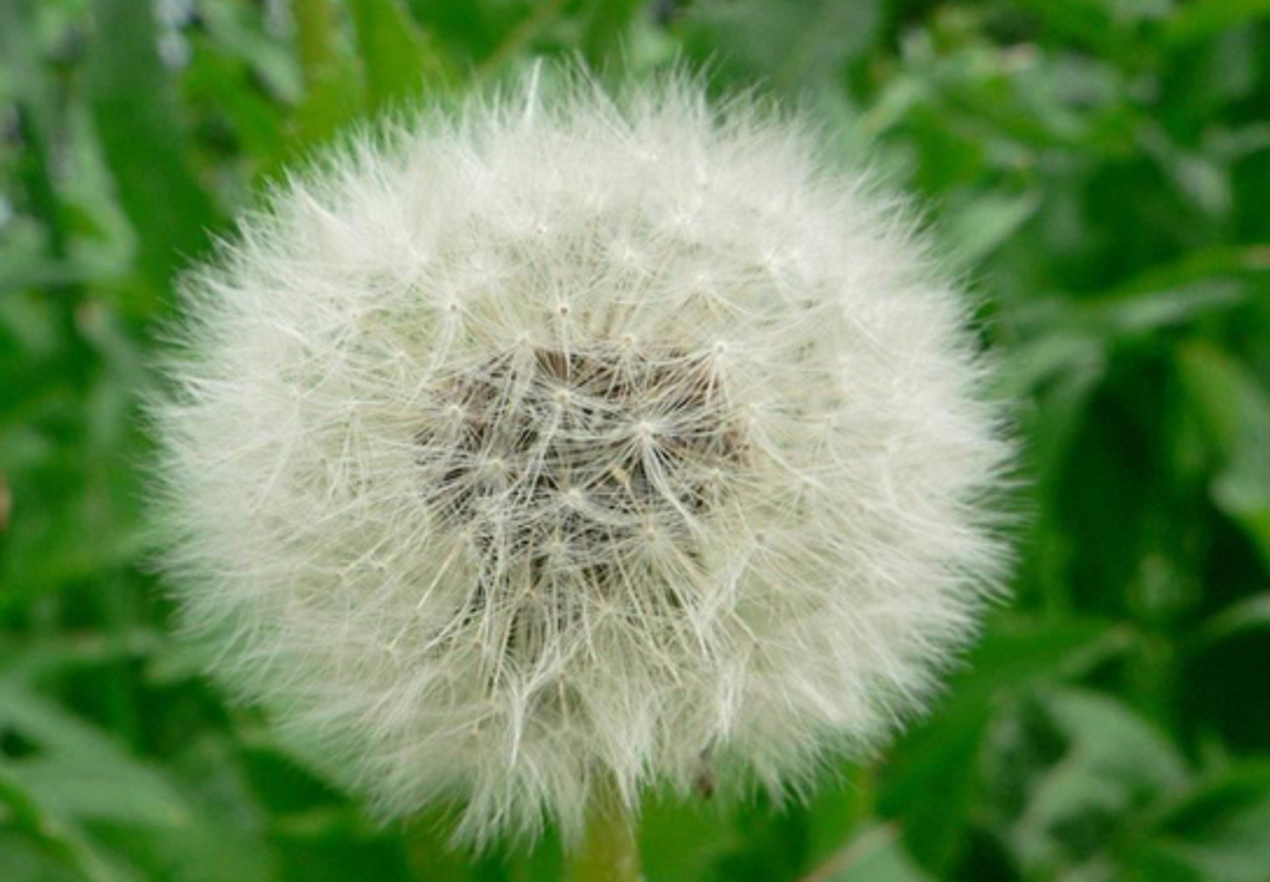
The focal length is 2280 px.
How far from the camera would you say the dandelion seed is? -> The camera is 11.6 cm from the dandelion seed.
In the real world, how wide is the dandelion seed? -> It's about 4.4 cm across.
